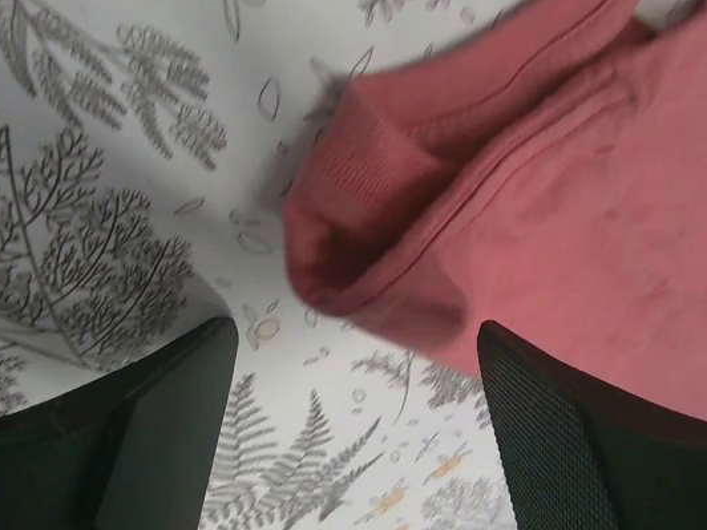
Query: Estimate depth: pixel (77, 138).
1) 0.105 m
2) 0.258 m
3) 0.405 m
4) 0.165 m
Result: 1
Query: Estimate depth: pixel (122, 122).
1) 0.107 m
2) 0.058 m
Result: 1
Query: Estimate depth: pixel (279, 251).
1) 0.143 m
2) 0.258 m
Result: 1
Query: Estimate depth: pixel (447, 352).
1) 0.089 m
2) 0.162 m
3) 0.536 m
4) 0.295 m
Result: 2
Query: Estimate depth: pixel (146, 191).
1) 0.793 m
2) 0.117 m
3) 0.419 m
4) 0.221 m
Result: 2
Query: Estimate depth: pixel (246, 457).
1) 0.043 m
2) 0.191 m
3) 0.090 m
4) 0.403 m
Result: 2
